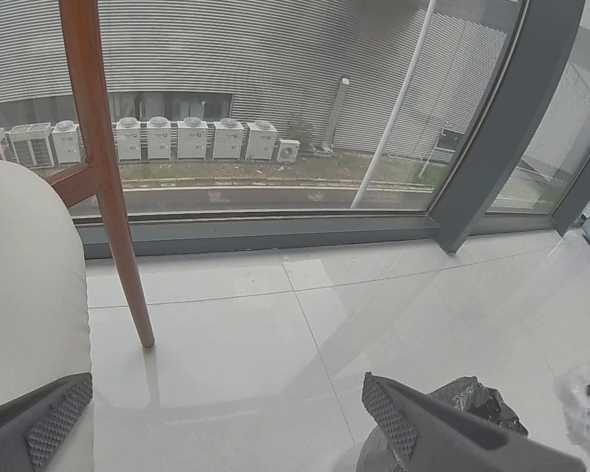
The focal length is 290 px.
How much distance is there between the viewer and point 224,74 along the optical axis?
0.507m

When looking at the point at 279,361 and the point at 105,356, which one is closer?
the point at 105,356

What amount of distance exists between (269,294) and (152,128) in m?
0.445

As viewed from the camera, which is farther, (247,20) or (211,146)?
(211,146)

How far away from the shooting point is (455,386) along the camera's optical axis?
34.6 cm

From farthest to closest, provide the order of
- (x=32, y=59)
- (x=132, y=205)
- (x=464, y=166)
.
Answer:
(x=464, y=166) → (x=132, y=205) → (x=32, y=59)

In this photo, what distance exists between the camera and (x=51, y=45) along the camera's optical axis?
324 mm

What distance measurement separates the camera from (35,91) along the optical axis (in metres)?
0.352

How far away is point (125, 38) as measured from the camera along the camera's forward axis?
38.5 cm

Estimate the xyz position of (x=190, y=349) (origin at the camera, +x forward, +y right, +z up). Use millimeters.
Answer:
(496, -191, -217)

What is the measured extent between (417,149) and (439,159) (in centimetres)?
12.6

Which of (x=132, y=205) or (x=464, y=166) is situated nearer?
(x=132, y=205)

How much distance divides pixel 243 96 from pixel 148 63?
0.655 feet

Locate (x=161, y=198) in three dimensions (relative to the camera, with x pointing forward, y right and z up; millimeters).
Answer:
(604, -300, 88)

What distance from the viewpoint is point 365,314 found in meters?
0.707

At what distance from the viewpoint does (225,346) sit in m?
0.528

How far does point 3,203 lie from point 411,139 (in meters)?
0.912

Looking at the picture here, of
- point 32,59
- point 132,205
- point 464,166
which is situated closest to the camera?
point 32,59

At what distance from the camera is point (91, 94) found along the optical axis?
0.171 meters

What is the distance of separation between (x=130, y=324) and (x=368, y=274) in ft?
2.034

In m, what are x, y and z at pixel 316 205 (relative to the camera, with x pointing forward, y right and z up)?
(0.832, 0.062, 0.085)

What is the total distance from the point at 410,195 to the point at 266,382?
30.12 inches

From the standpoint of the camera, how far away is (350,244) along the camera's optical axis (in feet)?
2.905
